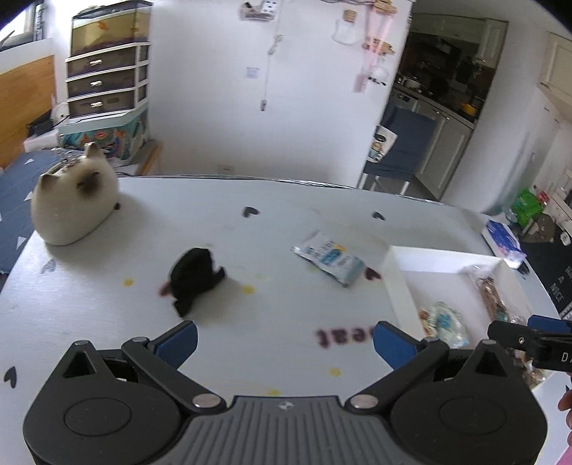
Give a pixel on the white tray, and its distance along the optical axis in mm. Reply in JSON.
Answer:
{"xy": [395, 282], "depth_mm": 350}

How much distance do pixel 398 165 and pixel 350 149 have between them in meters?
0.375

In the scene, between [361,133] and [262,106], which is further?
[361,133]

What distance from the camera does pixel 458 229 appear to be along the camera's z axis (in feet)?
1.814

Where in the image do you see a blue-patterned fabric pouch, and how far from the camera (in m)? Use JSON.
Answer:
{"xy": [443, 323], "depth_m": 0.294}

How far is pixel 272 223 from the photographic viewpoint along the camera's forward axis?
1.425 ft

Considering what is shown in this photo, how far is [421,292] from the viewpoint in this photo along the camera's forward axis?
380 millimetres

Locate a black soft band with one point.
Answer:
[195,275]

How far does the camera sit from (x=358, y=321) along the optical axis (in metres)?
0.330

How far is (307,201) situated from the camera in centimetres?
49.7

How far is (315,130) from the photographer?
1.200 metres

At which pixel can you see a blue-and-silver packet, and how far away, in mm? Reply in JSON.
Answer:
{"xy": [330, 258], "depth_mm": 388}

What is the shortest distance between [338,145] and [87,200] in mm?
1231

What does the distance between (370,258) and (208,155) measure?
1.088 meters

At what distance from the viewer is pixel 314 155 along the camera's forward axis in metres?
1.304

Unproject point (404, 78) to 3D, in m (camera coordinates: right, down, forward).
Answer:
(1.369, -2.112, 2.315)

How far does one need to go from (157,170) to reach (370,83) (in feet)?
3.683

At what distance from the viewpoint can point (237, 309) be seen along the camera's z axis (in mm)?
313

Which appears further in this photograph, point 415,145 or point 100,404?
point 415,145

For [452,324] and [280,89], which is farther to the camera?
[280,89]

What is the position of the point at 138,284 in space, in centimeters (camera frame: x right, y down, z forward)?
(-18.8, 3.0, 30.6)
